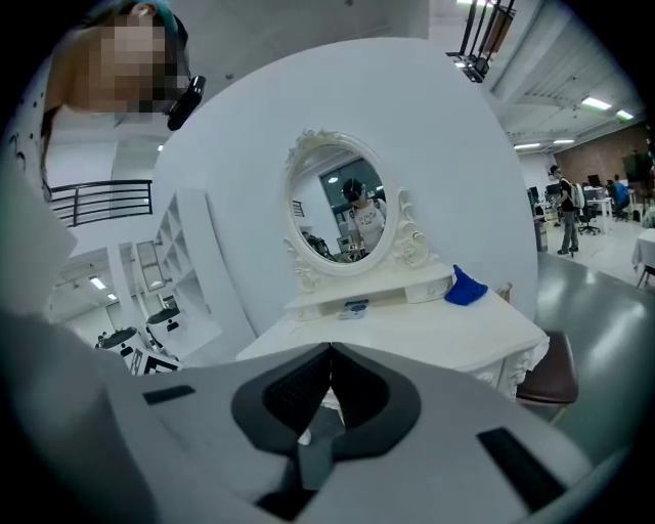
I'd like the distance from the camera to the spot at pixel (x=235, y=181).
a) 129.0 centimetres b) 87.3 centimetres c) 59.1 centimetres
b)
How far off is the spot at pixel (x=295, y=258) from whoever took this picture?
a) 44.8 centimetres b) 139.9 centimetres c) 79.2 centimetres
c)
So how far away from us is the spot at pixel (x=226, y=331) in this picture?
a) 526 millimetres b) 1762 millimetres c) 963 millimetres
c)
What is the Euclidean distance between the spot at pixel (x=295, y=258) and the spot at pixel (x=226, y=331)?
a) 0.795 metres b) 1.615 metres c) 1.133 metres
a)
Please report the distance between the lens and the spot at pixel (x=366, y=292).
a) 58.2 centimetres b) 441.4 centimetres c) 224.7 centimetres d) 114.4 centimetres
a)
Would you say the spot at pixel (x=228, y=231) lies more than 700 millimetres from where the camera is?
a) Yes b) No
a)
